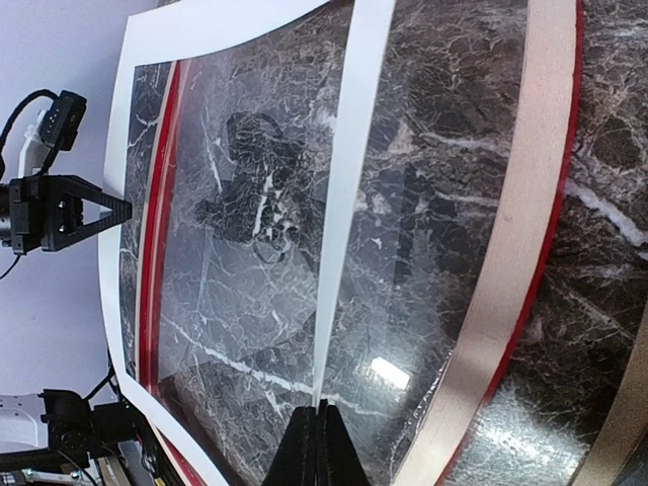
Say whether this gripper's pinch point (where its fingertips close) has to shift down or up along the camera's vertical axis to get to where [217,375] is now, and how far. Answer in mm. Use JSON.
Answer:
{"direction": "down", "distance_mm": 50}

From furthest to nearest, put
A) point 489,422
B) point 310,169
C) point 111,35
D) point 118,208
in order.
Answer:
point 111,35
point 118,208
point 310,169
point 489,422

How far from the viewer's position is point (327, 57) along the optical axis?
0.169 meters

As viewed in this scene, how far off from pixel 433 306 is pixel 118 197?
276mm

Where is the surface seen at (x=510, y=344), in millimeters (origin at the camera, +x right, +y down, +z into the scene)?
(62, 32, 94)

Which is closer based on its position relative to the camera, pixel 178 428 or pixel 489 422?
pixel 489 422

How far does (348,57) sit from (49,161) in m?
0.269

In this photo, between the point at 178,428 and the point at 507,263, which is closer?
the point at 507,263

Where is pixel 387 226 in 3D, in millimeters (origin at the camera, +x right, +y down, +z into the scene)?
(30, -7, 144)

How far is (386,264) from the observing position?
0.470 ft

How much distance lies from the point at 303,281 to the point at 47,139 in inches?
10.18

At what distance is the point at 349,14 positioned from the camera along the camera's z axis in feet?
0.517

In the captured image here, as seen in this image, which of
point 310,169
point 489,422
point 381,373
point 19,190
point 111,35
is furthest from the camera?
point 111,35

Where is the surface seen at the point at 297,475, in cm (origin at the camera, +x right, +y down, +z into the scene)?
(-0.4, 4.8, 6.1)

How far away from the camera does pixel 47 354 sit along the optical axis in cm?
49.9

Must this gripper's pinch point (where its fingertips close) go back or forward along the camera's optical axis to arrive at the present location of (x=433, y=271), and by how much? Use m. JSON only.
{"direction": "forward", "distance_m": 0.034}

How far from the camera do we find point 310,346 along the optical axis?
0.576 ft

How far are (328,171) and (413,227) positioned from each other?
0.180 ft

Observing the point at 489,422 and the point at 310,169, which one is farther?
the point at 310,169

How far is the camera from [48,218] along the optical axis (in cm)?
24.0

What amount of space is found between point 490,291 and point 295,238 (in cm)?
11.2

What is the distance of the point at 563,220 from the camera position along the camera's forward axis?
93mm

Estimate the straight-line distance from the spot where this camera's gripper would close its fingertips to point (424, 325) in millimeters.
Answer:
59

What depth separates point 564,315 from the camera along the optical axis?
0.091 m

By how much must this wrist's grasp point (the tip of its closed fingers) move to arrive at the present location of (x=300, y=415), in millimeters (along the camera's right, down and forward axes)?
(-4, -6, -9)

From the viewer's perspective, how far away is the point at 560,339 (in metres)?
0.092

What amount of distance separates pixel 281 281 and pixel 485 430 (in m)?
0.129
